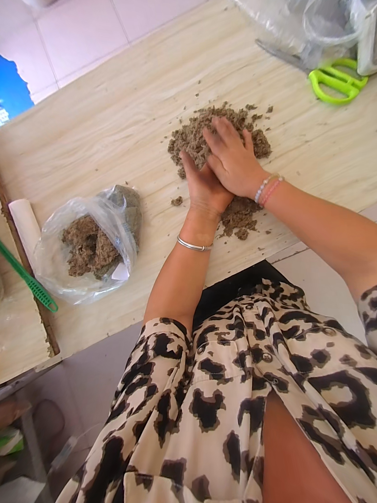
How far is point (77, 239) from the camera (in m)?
0.321
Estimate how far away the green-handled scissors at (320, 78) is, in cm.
38.2
